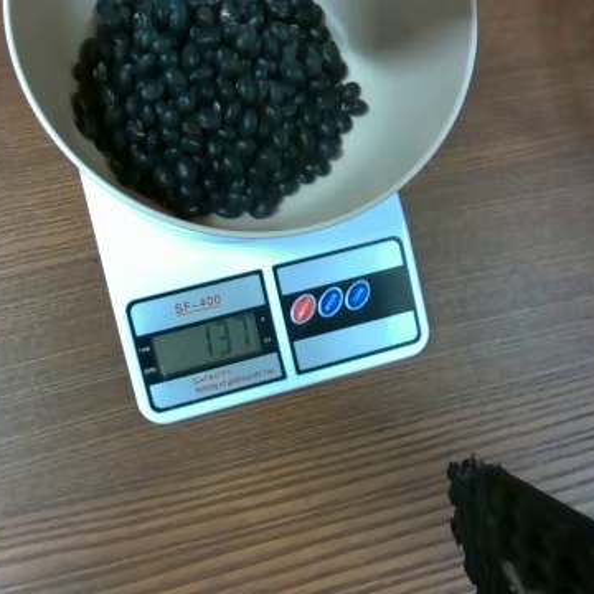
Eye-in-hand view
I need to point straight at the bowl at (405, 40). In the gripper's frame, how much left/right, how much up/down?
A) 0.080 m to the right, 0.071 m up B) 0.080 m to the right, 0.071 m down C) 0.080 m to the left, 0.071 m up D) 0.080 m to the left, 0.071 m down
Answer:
A)
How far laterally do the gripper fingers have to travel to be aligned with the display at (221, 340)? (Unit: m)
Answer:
0.002 m to the right
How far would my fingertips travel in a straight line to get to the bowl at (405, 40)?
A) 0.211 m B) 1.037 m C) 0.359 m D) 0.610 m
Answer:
A)
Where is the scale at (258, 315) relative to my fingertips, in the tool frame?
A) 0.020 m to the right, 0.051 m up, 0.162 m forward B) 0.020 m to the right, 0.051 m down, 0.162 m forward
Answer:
B)
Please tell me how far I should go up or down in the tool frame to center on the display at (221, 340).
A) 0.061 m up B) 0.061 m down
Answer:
B)
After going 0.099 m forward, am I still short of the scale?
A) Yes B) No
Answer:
A)
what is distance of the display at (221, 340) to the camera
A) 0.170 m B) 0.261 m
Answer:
B)
